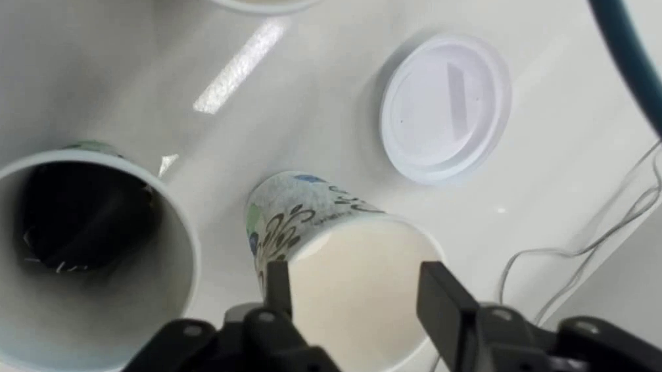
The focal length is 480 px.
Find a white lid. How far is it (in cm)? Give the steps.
Pixel: (444, 110)
Opposite edges: (406, 178), (481, 40)
Span in pixels = √((481 - 406)² + (178 - 40)²) = 157 px
Real span ≈ 9.6 cm
Distance = focal length · real span / span in pixels = 480 · 9.6 / 157 = 29.4 cm
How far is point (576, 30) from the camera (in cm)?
31.9
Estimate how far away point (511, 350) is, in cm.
10.3
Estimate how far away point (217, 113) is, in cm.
27.7
